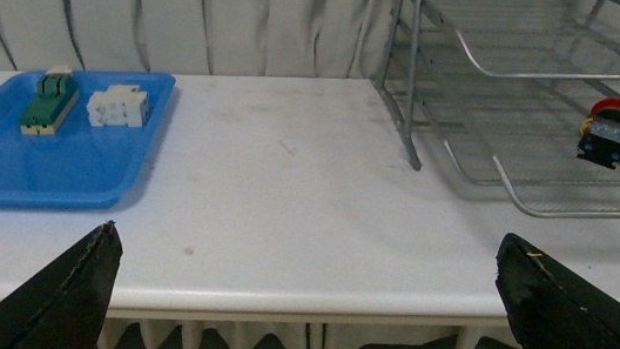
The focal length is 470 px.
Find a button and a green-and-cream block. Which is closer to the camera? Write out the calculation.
Button: at (604, 133), depth ~ 42.7 cm
Green-and-cream block: at (47, 101), depth ~ 66.0 cm
Comparison: 42.7 < 66.0
Closer: button
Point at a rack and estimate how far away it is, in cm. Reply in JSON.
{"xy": [471, 54], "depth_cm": 46.0}
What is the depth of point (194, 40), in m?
0.77
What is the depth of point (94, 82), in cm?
73.4
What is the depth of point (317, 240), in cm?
47.6
